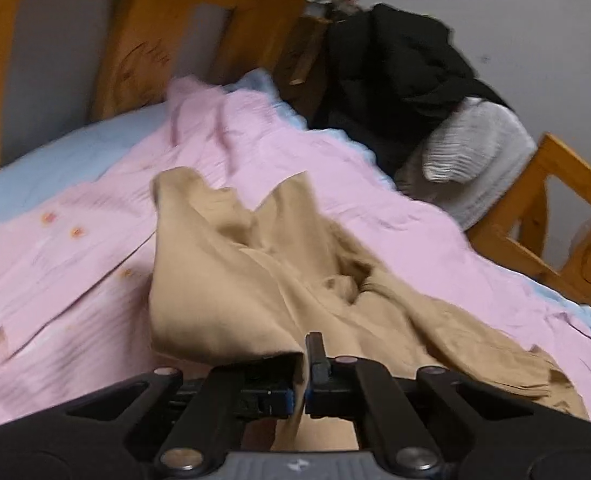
Prompt: How far does the camera sit from the spot at pixel (x=386, y=171)? In cm, please. Use a full sentence.
Response: The picture puts the spot at pixel (x=386, y=171) at a depth of 94.8 cm.

Prompt: Camera-to-spot at pixel (x=147, y=419) range? In cm, please. Use a full sentence.
Response: From the viewpoint of this photo, the spot at pixel (x=147, y=419) is 7.1 cm away.

Prompt: Range to the spot at pixel (x=459, y=8)? In cm, please. Use a full sentence.
Response: The z-distance from the camera to the spot at pixel (x=459, y=8) is 185.7 cm.

Prompt: what is distance of the spot at pixel (x=424, y=256) to the camera
In cm, please. Use a full sentence.
Response: The depth of the spot at pixel (x=424, y=256) is 52.6 cm.

Prompt: For my depth test, please say which of the spot at pixel (x=446, y=179) and the spot at pixel (x=416, y=212) is the farther object. Use a full sentence.
Response: Of the spot at pixel (x=446, y=179) and the spot at pixel (x=416, y=212), the more remote from the camera is the spot at pixel (x=446, y=179).

Prompt: What distance separates the spot at pixel (x=394, y=84) from the camera? In cm, please. Use a full sentence.
Response: The z-distance from the camera to the spot at pixel (x=394, y=84) is 84.1 cm.

